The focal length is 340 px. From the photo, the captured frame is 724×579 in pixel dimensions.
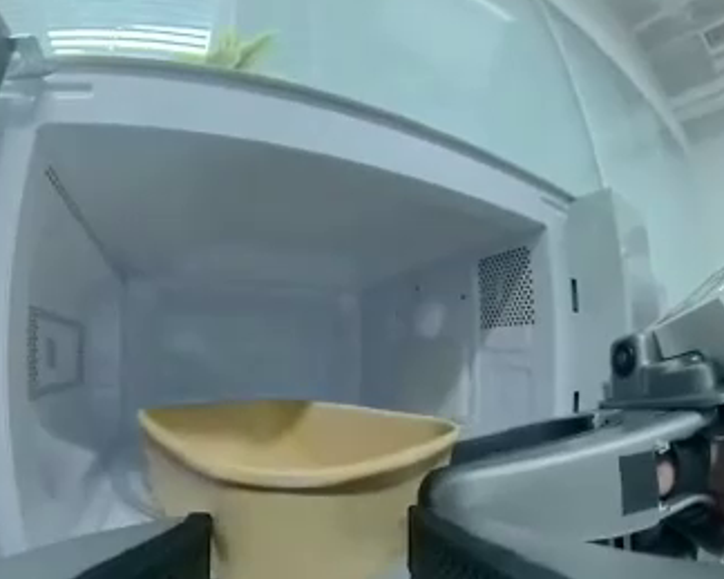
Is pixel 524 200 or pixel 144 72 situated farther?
pixel 524 200

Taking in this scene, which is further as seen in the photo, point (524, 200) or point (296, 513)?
point (524, 200)

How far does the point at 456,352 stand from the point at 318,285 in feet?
0.570

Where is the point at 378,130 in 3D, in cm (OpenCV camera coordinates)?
(0.9, -7.6, 15.9)

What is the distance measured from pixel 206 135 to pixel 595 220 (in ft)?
0.823

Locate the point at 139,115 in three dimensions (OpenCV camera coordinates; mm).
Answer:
(-79, -69, 105)

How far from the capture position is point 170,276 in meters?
0.303

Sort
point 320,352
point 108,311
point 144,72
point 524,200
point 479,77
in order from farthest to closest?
point 479,77 > point 320,352 > point 108,311 > point 524,200 > point 144,72

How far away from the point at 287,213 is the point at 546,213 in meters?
0.171

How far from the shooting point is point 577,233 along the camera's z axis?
0.232 meters

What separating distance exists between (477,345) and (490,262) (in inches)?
2.54

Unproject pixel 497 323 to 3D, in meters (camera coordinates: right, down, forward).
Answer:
(0.101, 0.023, 0.250)

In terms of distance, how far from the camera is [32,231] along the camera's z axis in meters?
0.091

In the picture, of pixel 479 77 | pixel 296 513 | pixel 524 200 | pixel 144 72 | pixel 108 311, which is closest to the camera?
pixel 296 513

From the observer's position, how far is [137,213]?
0.164 metres

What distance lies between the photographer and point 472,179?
18.9 cm

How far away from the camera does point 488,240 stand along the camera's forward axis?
25.1 centimetres

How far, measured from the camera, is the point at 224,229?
0.206 m

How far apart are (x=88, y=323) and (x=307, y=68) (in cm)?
50.8

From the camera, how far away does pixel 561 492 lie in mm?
90

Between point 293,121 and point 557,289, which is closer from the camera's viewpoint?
point 293,121

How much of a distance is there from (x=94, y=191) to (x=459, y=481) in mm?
195

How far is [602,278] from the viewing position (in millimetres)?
221
